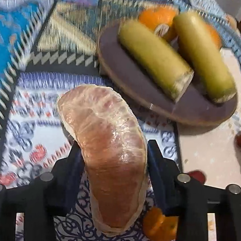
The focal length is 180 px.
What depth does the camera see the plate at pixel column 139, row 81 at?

Approximately 18.1 cm.

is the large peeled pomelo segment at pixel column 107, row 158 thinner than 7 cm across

yep

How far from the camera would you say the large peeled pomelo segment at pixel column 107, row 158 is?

10.0 cm, roughly.

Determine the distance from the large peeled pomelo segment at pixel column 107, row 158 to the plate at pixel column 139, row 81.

Somewhere around 10.1 cm.

